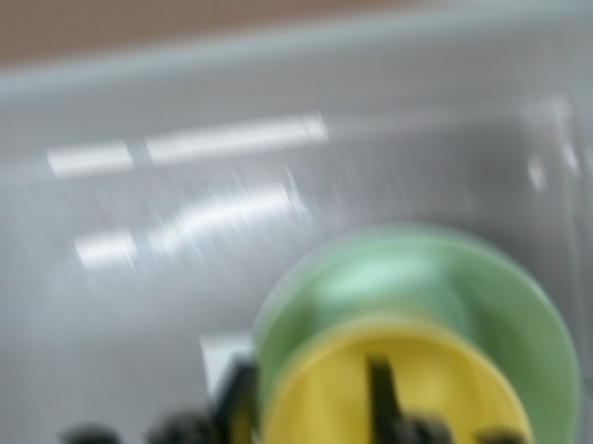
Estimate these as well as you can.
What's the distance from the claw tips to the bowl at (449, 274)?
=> 7.5 centimeters
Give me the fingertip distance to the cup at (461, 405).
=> 5.8 centimeters
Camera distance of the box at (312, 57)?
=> 17.9 centimeters
